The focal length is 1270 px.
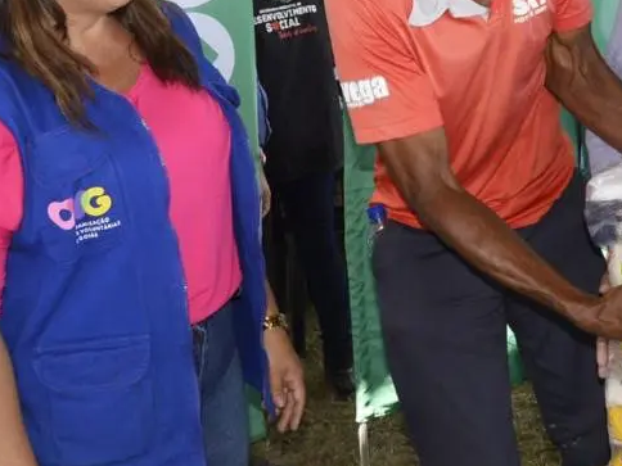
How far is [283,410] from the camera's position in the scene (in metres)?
2.35

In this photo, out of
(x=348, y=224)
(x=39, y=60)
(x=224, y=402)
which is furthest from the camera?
(x=348, y=224)

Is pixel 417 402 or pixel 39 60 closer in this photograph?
pixel 39 60

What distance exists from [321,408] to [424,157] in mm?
2970

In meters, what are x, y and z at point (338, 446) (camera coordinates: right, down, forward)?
(0.10, 0.78, 4.74)

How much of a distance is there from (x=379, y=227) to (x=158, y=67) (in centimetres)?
67

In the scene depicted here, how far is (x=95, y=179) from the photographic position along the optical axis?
1806 millimetres

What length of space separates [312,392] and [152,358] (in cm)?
339

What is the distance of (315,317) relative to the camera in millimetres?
6219

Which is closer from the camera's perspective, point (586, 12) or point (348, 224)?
point (586, 12)

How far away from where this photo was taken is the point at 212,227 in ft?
6.65

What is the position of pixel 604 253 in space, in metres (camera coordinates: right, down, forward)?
(0.47, 0.03, 2.02)

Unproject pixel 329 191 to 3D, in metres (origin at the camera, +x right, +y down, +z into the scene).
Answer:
(0.07, -0.16, 5.08)

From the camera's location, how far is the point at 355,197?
4.01 metres

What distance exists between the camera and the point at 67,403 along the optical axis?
1.89 metres

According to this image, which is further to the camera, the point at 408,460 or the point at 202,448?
the point at 408,460

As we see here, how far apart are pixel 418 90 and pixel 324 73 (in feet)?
8.65

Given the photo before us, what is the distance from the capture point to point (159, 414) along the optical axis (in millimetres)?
1954

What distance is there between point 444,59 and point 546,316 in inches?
21.8

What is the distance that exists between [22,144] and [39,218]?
109mm

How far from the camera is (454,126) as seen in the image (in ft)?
7.77

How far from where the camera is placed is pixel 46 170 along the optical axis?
177cm

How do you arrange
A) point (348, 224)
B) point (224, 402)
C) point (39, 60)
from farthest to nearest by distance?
point (348, 224)
point (224, 402)
point (39, 60)
